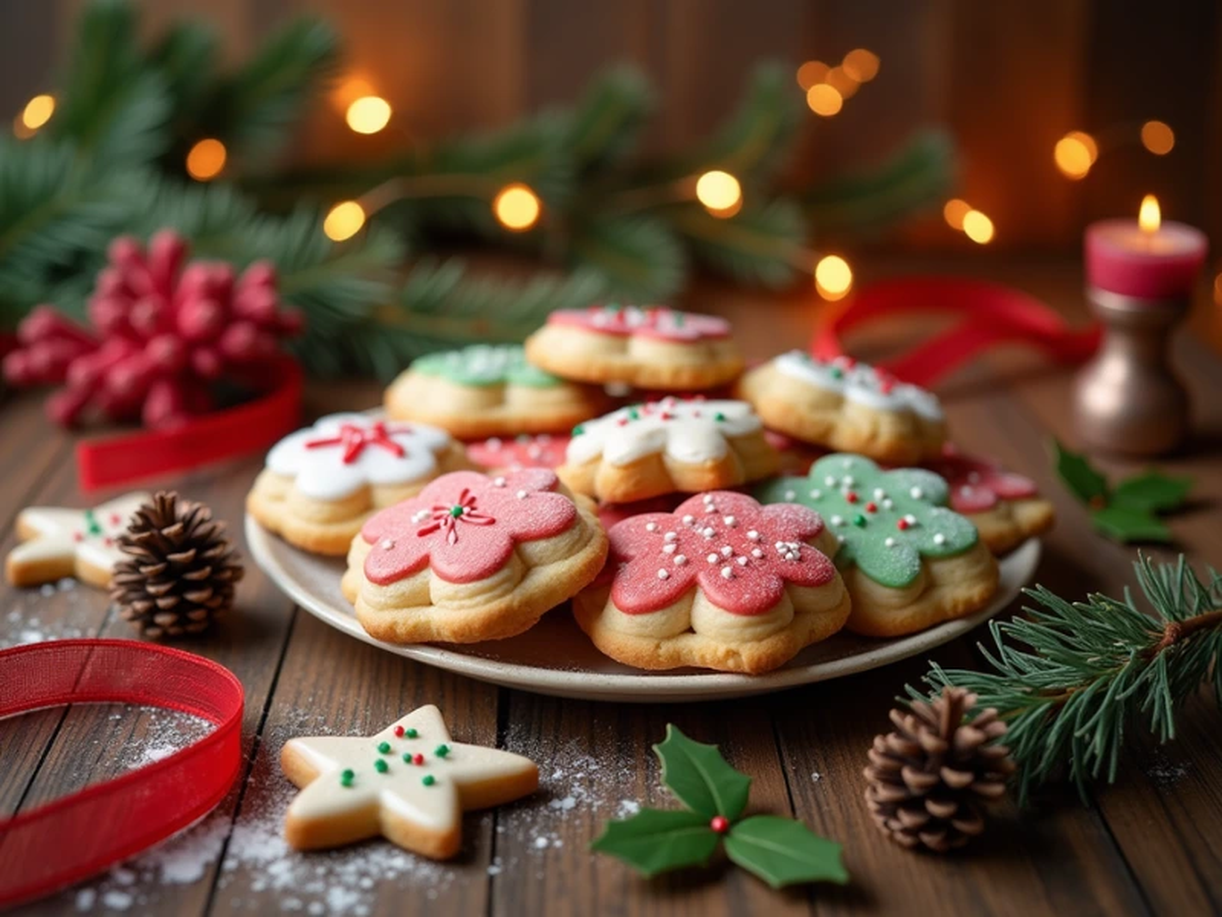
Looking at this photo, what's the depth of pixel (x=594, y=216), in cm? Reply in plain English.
The distance from the camera to pixel (x=594, y=216) is 95.4 centimeters.
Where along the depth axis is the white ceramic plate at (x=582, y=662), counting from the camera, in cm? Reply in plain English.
Looking through the camera, the white ceramic plate at (x=582, y=662) is about 54.3 centimeters away.
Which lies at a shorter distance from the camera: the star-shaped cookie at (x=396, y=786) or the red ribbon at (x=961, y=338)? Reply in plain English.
Looking at the star-shaped cookie at (x=396, y=786) and the red ribbon at (x=961, y=338), what sits nearer the lens is the star-shaped cookie.
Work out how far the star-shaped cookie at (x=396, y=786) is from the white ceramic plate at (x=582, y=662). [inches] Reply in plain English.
The star-shaped cookie at (x=396, y=786) and the white ceramic plate at (x=582, y=662) sit about 2.7 inches from each other.
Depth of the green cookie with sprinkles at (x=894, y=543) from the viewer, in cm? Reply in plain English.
The range from the camera to the green cookie with sprinkles at (x=894, y=543) is 56.9 centimeters.
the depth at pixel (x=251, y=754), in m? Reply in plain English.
Relative to the camera, pixel (x=251, y=754) sits at a depth of 0.534 meters.
